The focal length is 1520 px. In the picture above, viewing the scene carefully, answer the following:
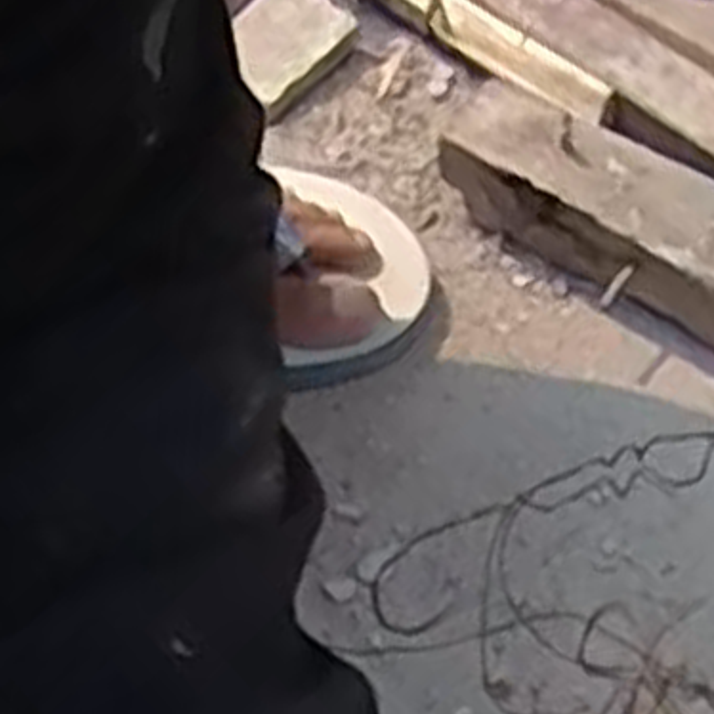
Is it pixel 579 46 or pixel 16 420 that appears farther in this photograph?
pixel 579 46

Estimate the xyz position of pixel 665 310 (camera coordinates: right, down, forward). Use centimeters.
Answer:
(12.4, -1.9, 60.6)

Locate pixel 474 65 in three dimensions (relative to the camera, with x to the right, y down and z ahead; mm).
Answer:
(55, -136, 705)

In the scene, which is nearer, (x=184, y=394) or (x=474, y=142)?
(x=184, y=394)

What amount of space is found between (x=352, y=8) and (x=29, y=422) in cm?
50.7

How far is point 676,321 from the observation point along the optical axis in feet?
1.990

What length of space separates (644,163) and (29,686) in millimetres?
424

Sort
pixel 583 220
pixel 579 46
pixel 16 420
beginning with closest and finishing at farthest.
pixel 16 420
pixel 583 220
pixel 579 46

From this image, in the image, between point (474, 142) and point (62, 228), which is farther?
point (474, 142)

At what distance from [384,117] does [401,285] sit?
12.2 centimetres

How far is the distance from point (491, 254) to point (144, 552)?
1.293 feet

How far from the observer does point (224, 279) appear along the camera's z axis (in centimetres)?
31.7

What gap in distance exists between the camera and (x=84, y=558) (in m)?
0.265

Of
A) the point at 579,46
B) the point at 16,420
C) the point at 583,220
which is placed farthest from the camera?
the point at 579,46

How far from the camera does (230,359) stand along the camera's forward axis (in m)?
0.308

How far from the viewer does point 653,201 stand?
1.958 ft

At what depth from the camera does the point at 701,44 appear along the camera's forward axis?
0.682 m

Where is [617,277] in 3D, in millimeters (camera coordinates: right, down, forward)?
(105, -32, 610)

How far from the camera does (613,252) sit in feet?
1.967

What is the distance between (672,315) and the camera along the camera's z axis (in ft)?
1.984

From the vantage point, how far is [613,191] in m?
0.599

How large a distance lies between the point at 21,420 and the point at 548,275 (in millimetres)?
392

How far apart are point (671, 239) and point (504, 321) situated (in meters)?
0.080
